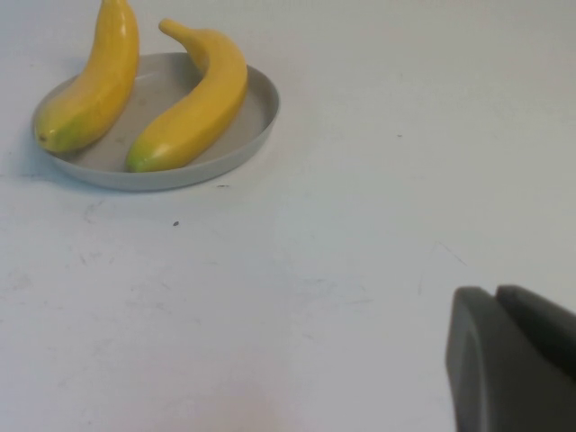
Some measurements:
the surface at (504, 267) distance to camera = 288 millimeters.
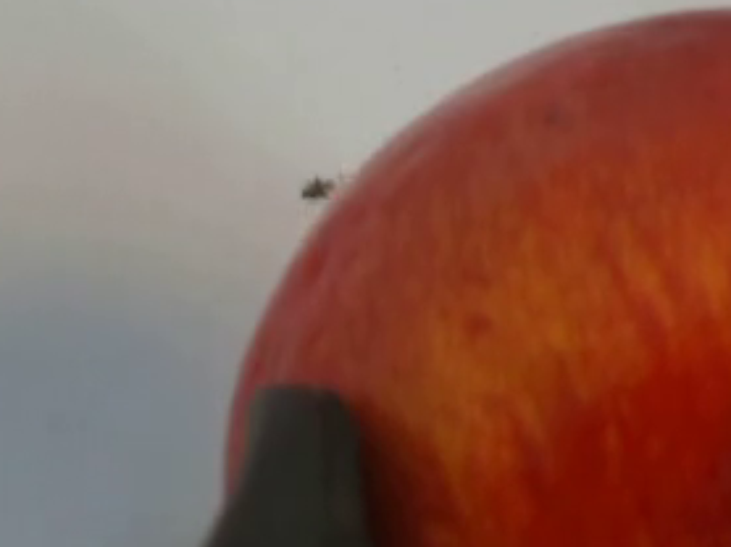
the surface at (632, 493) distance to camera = 107 millimeters.
